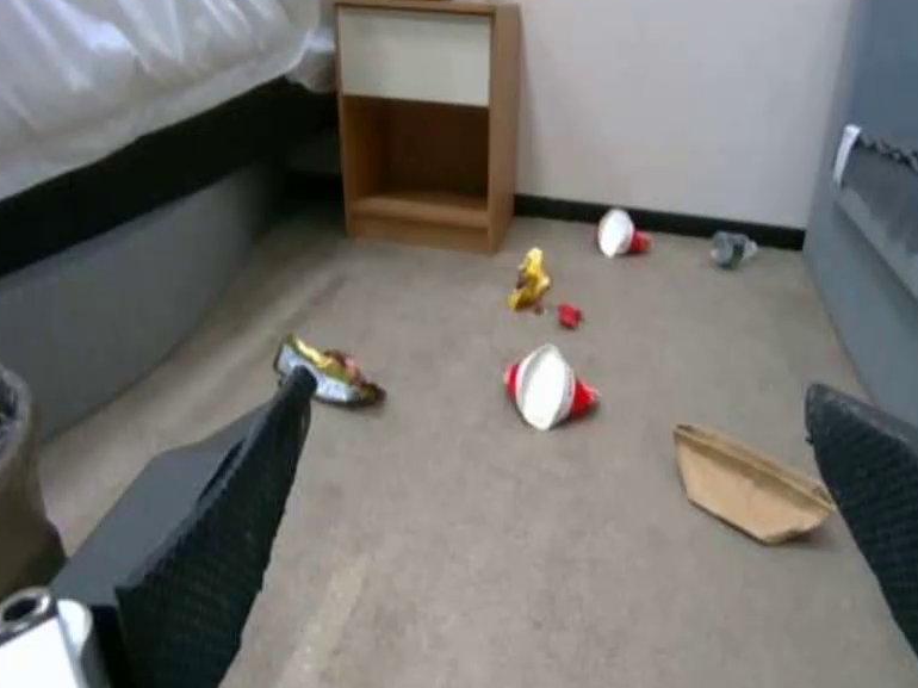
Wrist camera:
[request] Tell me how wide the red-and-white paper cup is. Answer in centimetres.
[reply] About 10.0 centimetres, judging by the image.
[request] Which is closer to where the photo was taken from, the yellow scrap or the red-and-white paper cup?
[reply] The red-and-white paper cup.
